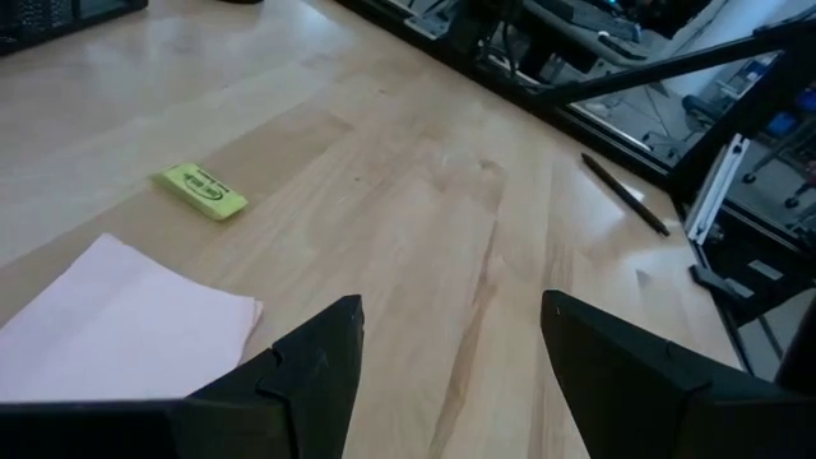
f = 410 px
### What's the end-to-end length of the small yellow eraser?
1.8 inches

